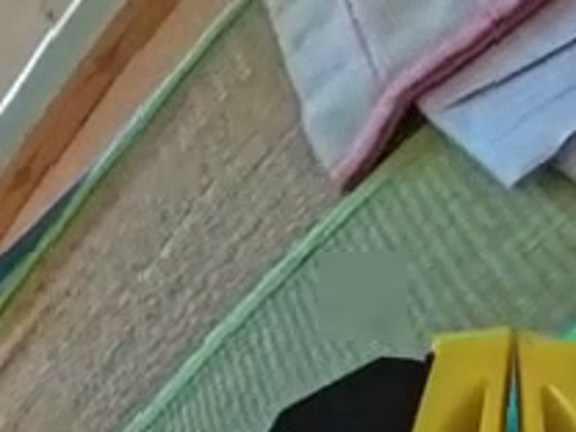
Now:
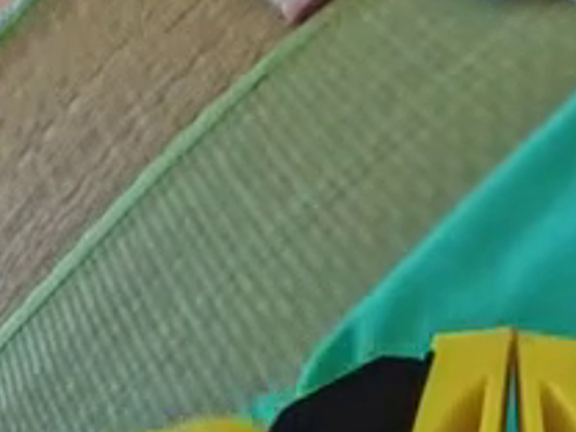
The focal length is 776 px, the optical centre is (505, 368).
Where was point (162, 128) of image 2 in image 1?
[227, 293]
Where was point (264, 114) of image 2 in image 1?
[306, 299]
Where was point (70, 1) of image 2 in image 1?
[172, 131]
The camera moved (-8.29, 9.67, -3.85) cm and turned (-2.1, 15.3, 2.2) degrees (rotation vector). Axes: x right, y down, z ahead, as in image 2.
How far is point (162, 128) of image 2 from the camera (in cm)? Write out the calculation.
In image 1: (227, 293)
Lens distortion: too large to triangulate
Depth: about 45.2 cm
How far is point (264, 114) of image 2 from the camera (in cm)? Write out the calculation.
In image 1: (306, 299)
Lens distortion: too large to triangulate
Depth: about 41.4 cm
